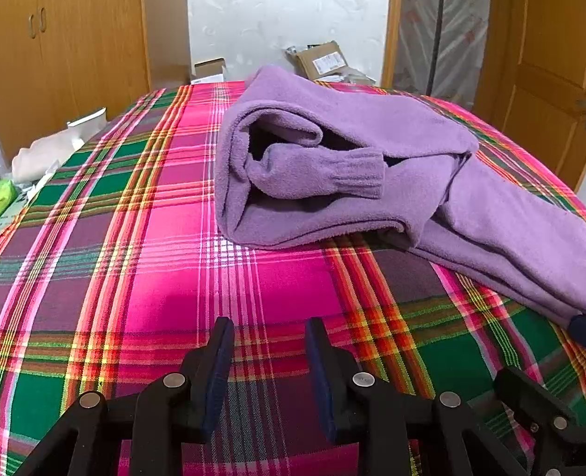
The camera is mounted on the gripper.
Prompt: Next: depth of the spot at pixel 216,60 minus depth of the plaid bed cover at pixel 134,234. In cm, please.
Response: 100.4

Prompt: Next: depth of the purple knit sweater at pixel 348,155 minus depth of the spot at pixel 381,376. In cm, please.
Response: 5.6

Prompt: Next: depth of the spot at pixel 161,174 minus depth of the spot at pixel 231,279. In cm, please.
Response: 8.8

Prompt: Next: depth of the spot at pixel 42,172 minus depth of the spot at pixel 441,270. In cm, please.
Response: 28.9

Prompt: Camera-to-spot at pixel 150,43 range? In cm, please.
Response: 66.2

Prompt: Please give distance of the purple knit sweater at pixel 348,155 from the spot at pixel 150,43. In cm, please.
Response: 87.9

